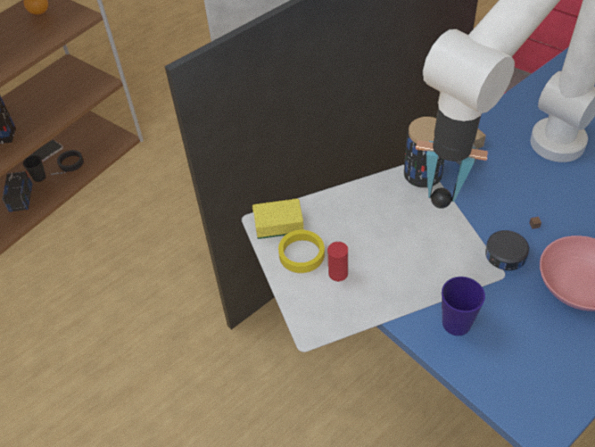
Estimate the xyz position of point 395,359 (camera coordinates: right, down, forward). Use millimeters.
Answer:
(299, 413, 2147)

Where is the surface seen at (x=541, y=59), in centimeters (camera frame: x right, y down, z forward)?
(93.5, -62.8, 266.5)

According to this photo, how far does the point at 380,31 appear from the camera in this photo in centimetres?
188.1

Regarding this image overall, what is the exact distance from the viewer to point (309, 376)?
2.127 m

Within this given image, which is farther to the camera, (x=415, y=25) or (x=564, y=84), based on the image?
(x=415, y=25)

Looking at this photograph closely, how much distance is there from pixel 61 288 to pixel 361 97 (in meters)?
1.195

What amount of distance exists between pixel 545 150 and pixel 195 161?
0.816 meters

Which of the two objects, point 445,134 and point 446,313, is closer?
point 445,134

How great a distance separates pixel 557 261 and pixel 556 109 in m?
0.352

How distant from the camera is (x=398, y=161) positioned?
2.362m

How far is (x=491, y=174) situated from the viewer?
5.269ft

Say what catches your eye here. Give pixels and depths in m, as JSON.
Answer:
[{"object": "bowl", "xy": [586, 273], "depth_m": 1.412}, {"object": "sponge", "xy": [277, 219], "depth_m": 1.498}, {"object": "ball", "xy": [441, 198], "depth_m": 1.293}, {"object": "can", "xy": [507, 250], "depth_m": 1.419}]

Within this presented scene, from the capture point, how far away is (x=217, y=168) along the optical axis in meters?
1.747

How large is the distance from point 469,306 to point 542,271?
0.564ft

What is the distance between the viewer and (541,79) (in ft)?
5.944

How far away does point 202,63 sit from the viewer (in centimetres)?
151.8

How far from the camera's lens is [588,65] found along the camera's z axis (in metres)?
1.440

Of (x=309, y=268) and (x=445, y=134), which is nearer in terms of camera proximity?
(x=445, y=134)
